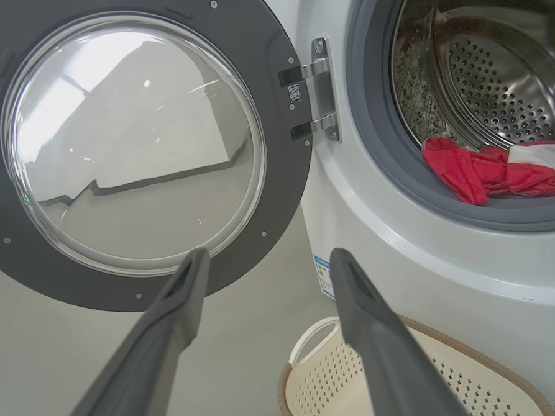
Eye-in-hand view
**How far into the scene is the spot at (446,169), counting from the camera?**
Around 39.6 cm.

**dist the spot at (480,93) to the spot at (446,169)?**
Around 30.4 cm.

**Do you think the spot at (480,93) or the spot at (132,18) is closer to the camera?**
The spot at (132,18).

